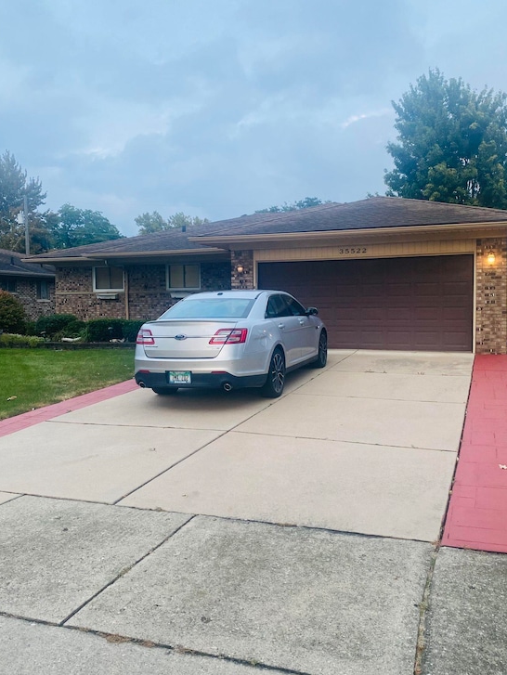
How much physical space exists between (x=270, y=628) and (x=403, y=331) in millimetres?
11554

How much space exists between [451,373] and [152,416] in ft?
18.2

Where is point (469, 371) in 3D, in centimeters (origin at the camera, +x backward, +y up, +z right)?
(-1036, -62, 390)

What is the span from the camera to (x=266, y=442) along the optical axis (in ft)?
19.8

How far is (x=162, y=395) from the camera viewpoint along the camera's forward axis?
8740 millimetres

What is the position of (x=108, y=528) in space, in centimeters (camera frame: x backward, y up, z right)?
(-403, -132, -101)

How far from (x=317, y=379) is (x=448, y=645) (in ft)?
23.8

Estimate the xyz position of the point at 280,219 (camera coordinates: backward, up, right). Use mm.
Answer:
(-16037, 3290, 765)

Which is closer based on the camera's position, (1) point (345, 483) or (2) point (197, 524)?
(2) point (197, 524)

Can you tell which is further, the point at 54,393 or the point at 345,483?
the point at 54,393

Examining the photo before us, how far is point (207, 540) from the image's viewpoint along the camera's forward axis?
378cm

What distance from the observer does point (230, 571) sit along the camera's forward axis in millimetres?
3363

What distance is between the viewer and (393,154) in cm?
3483

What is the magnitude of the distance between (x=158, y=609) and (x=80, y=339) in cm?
1510

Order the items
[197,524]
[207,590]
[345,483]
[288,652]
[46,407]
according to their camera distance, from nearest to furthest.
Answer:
[288,652] → [207,590] → [197,524] → [345,483] → [46,407]

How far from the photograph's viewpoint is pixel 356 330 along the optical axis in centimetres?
1412

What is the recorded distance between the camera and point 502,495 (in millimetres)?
4488

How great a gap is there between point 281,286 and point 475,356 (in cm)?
501

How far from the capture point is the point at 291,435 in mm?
6292

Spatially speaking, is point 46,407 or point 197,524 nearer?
point 197,524

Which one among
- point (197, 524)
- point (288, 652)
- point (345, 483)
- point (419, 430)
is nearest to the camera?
point (288, 652)

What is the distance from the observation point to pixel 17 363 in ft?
41.8

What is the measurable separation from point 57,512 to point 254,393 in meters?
4.55
